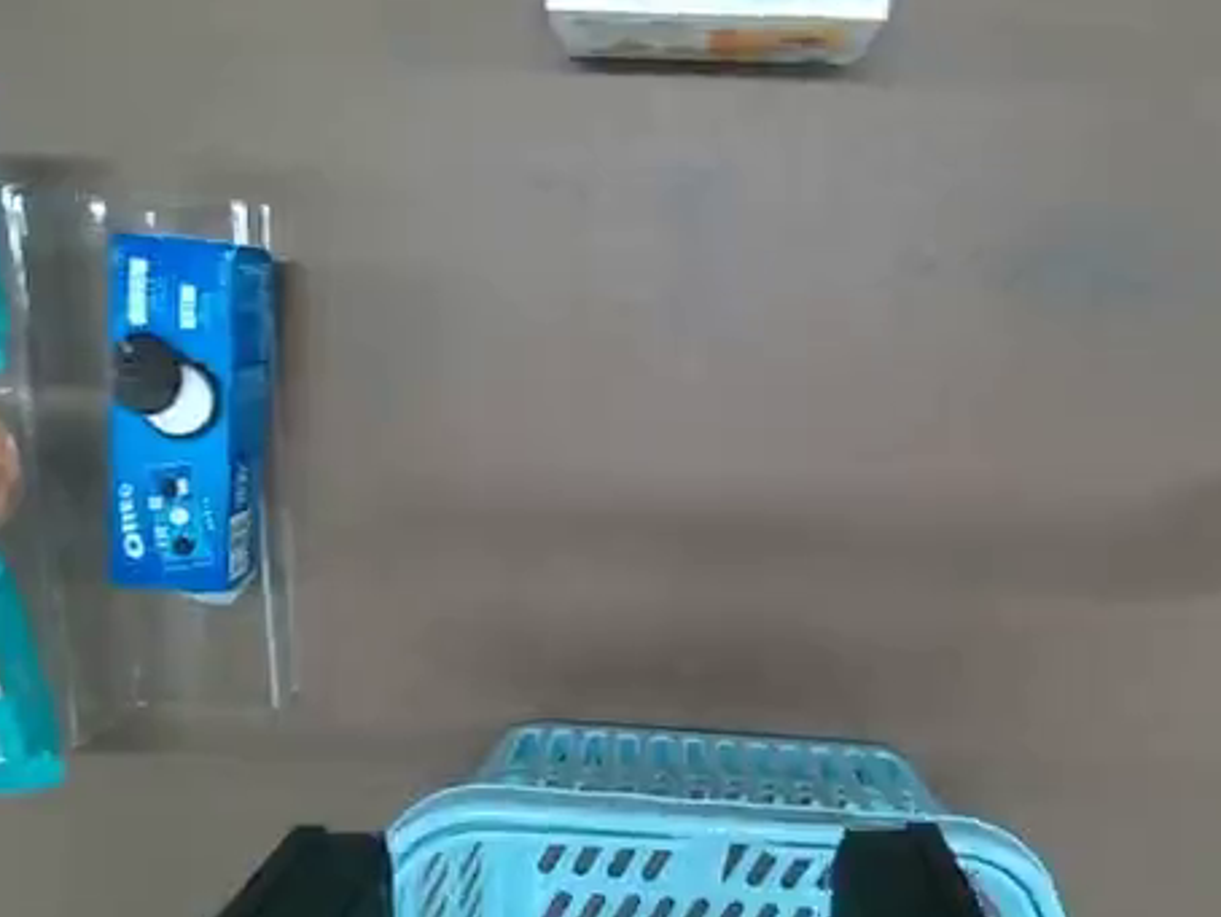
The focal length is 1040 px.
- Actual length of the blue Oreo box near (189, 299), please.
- 6.9 in.
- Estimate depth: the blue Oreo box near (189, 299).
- 19.7 in.
